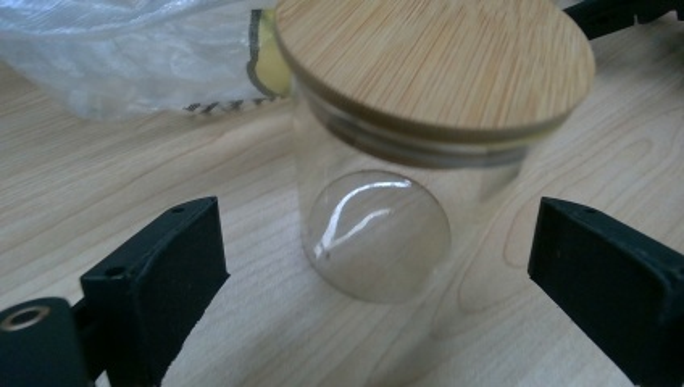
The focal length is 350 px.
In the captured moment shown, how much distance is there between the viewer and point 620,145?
261 mm

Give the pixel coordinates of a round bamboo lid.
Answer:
[436, 65]

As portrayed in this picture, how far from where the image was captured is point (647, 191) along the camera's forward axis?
0.24m

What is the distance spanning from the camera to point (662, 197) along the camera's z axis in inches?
9.24

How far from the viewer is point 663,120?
282 millimetres
